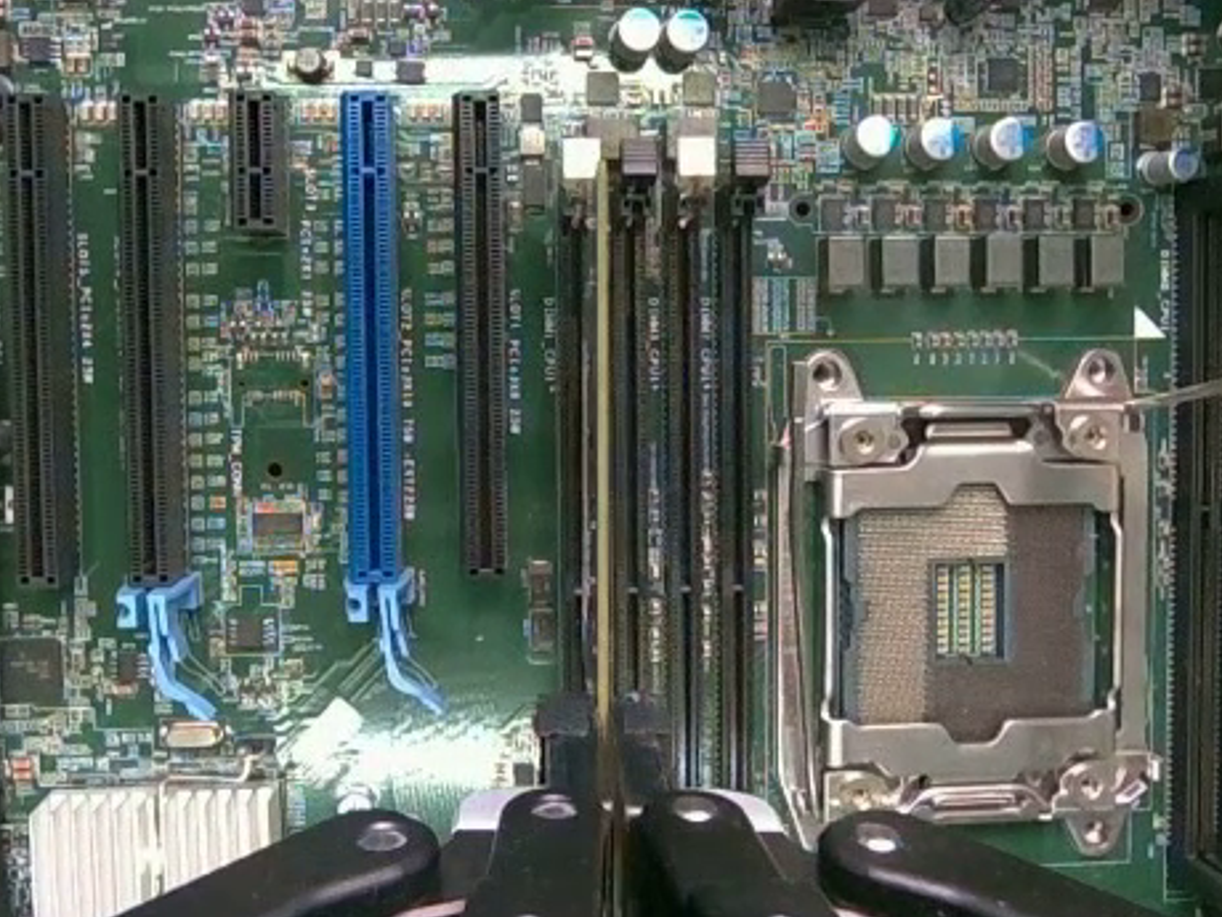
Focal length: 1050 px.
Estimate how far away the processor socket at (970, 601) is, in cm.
20.6
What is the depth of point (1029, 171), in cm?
20.6
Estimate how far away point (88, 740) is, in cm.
19.9
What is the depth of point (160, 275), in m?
0.20
